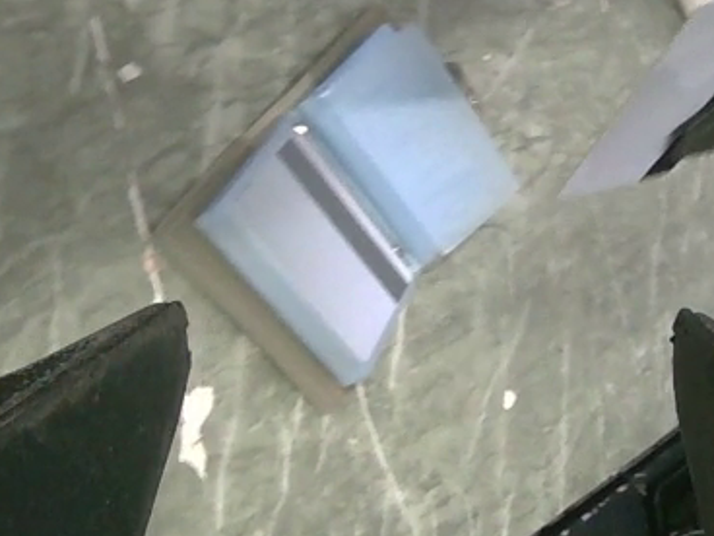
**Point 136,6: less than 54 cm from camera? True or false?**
True

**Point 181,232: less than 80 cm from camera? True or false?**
True

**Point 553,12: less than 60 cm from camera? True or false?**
True

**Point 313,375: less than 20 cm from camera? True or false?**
False

